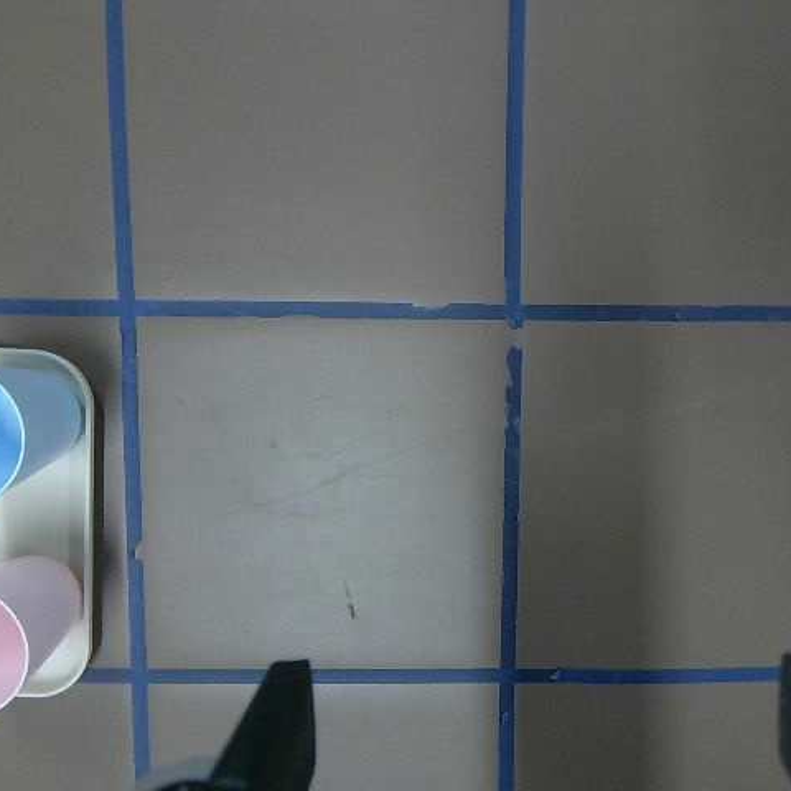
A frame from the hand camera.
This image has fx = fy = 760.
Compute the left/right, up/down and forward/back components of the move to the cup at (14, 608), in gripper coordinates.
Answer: left by 0.267 m, down by 0.084 m, forward by 0.240 m
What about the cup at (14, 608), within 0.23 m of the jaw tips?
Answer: no
